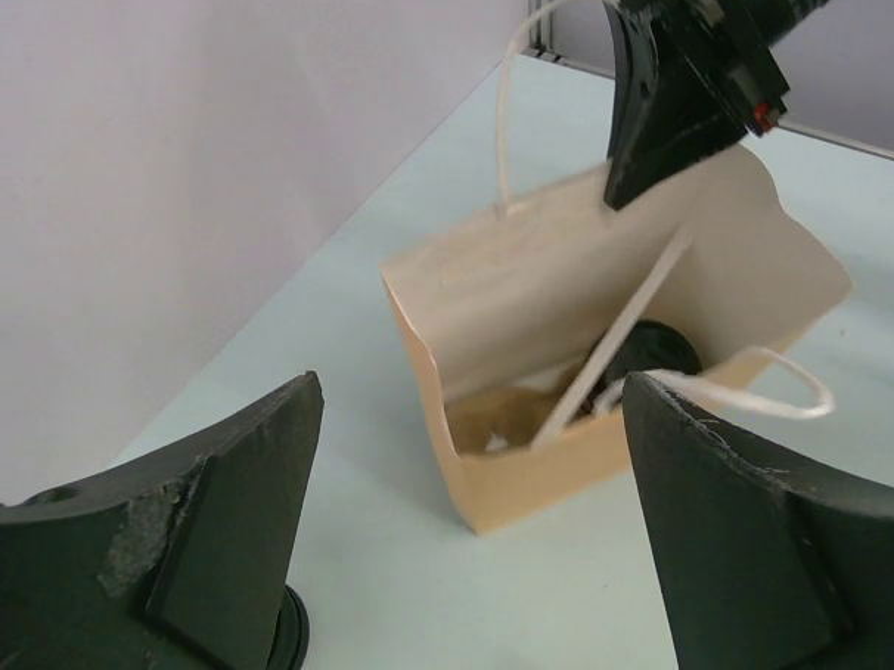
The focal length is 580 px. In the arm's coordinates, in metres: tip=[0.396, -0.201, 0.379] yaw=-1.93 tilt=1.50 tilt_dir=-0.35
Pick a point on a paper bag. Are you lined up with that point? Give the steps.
Paper bag: at (517, 301)
Where the gripper would land if lowered straight down: (528, 616)
Gap right in the picture: about 0.008 m
Gap up in the picture: about 0.157 m
Picture right, in the arm's axes = (cos(yaw), sin(yaw)) = (cos(-1.93), sin(-1.93)) = (-0.352, -0.936)
Picture up, in the arm's axes = (-sin(yaw), cos(yaw)) = (0.936, -0.352)
Move = gap right * picture right + gap up * picture up = 0.008 * (-0.352, -0.936) + 0.157 * (0.936, -0.352) = (0.144, -0.063) m
Target = tip + move = (0.396, -0.201) + (0.144, -0.063) = (0.540, -0.264) m
Distance to move = sqrt(0.144^2 + (-0.063)^2) = 0.157 m
Lined up (within 0.02 m)? 0.157 >= 0.02, so no
